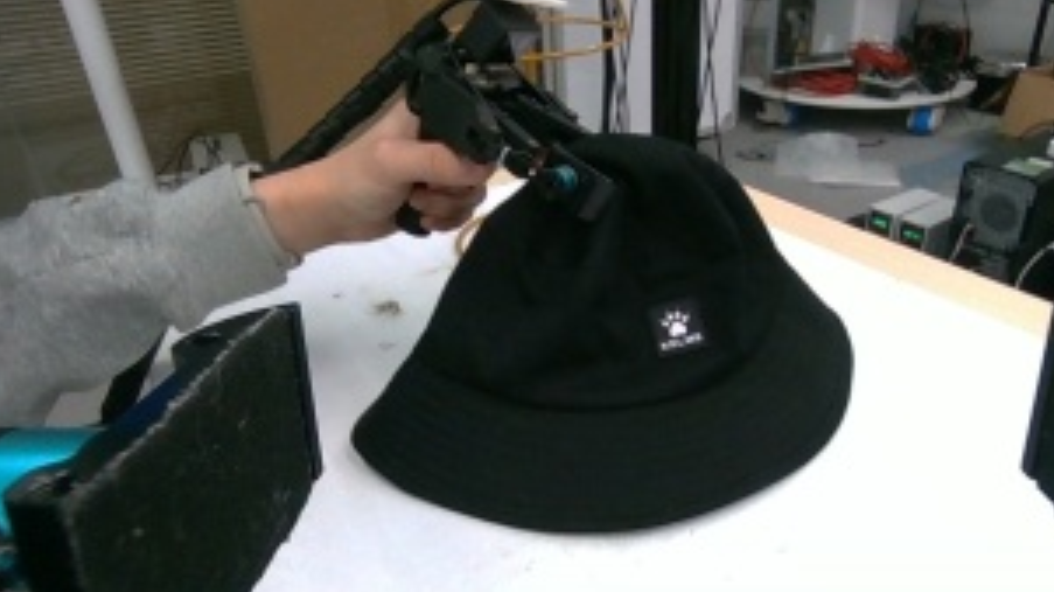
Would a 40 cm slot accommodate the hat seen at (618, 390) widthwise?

Yes.

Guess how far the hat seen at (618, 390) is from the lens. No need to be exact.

Roughly 42 cm from the viewpoint.

